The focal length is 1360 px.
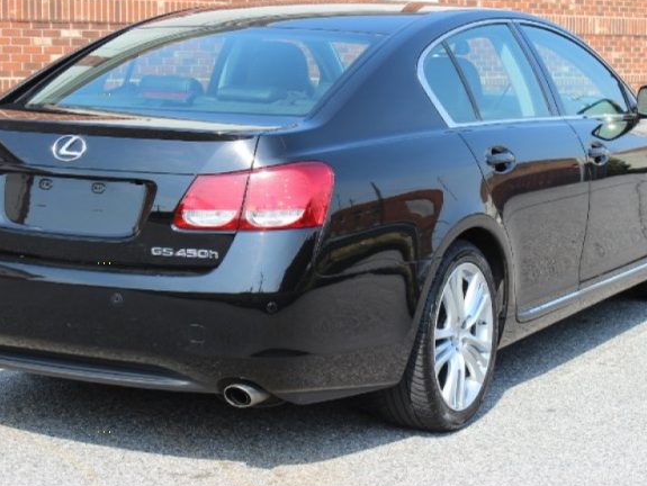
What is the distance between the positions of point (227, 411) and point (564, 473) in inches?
52.1

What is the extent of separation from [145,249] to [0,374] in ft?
5.60

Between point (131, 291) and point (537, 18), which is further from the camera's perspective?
point (537, 18)

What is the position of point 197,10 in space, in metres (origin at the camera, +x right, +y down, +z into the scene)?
(-0.55, -1.01, 5.91)

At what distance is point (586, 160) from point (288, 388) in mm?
2215

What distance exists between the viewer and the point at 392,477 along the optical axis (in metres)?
4.39

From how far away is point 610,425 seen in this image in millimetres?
5044

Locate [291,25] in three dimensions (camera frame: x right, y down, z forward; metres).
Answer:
(-0.12, -0.85, 5.30)

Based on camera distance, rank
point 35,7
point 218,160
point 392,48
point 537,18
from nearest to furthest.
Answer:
point 218,160 → point 392,48 → point 537,18 → point 35,7

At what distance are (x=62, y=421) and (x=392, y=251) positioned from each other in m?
1.41

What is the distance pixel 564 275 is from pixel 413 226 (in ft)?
4.61

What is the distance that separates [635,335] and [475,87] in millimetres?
1881

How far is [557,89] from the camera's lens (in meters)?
6.02

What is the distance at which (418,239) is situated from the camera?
15.1 ft

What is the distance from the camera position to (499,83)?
5.62 m

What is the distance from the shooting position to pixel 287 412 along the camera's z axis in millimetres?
5136

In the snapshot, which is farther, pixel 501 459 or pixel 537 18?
pixel 537 18

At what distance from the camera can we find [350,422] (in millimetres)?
5020

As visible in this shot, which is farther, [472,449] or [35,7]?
[35,7]

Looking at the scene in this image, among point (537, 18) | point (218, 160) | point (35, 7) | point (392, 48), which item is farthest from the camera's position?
point (35, 7)

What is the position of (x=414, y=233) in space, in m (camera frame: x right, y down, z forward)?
(0.31, -0.03, 4.59)

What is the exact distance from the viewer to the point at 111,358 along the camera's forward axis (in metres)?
4.33

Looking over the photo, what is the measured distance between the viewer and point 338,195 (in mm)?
4294
